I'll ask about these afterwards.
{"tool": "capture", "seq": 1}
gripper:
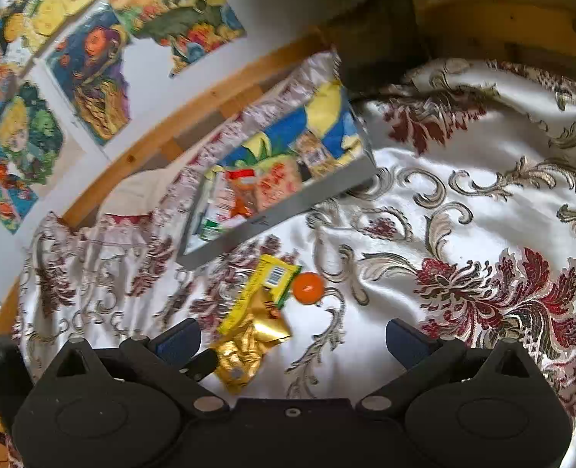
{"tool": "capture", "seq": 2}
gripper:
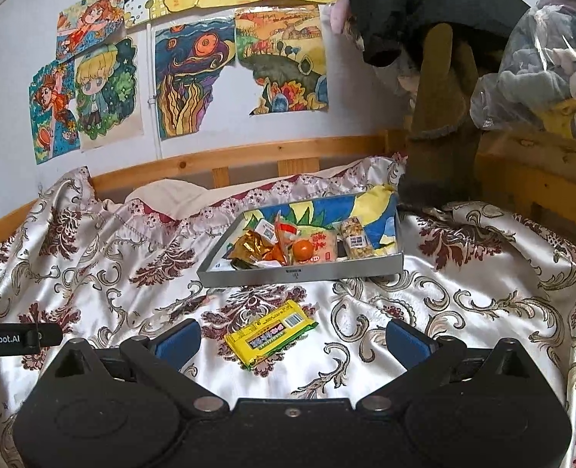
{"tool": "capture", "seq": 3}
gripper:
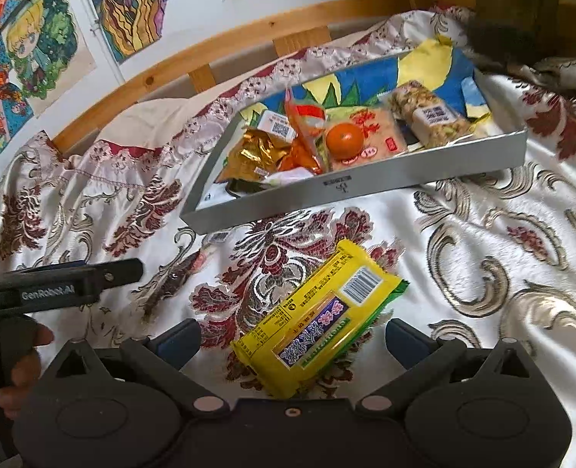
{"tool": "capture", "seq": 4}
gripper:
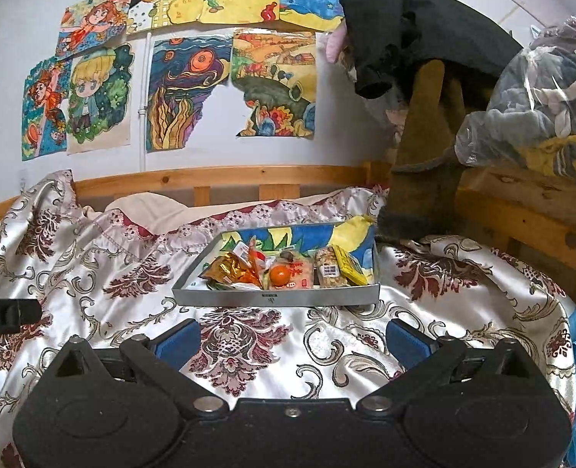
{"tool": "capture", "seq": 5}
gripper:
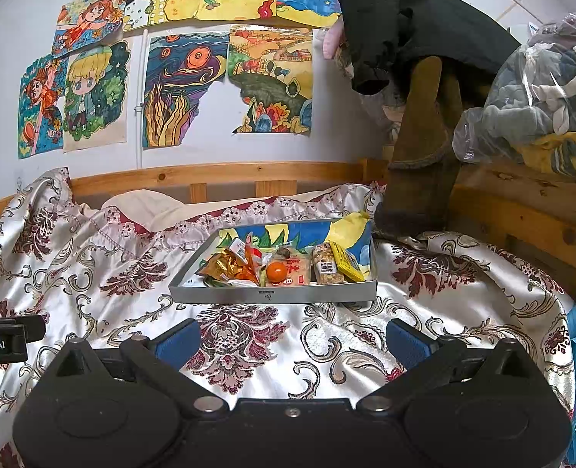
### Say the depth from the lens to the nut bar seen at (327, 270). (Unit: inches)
17.6

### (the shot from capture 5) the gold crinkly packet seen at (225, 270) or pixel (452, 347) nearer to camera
pixel (452, 347)

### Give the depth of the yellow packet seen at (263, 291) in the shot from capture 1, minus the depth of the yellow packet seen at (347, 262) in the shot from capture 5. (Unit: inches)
-5.4

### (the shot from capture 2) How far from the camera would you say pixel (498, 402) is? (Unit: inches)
1.7

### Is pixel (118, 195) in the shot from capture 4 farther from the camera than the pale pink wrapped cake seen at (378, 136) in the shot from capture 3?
yes

